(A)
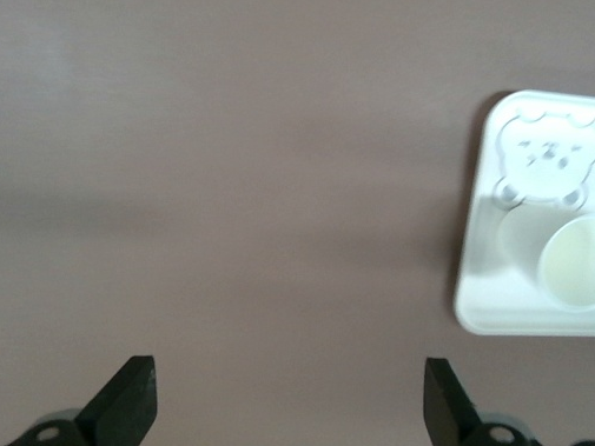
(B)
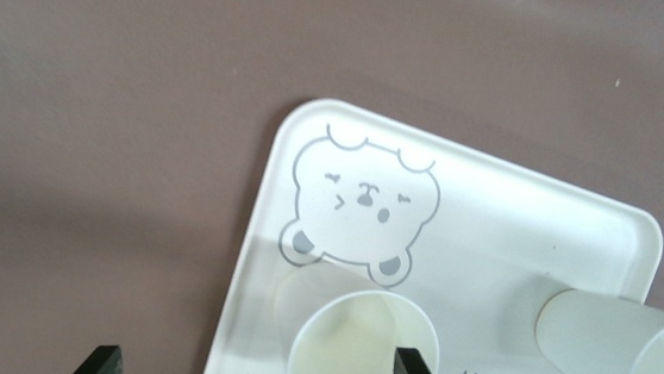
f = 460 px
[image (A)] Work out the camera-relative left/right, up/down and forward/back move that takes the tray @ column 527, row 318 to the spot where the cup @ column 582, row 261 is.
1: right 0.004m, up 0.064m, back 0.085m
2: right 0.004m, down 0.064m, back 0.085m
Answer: 1
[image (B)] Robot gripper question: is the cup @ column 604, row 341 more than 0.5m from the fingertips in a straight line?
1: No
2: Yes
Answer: 1
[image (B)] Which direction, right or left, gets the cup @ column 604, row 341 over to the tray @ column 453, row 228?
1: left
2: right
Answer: 1
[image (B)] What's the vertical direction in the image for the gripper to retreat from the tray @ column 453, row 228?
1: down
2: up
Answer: 1
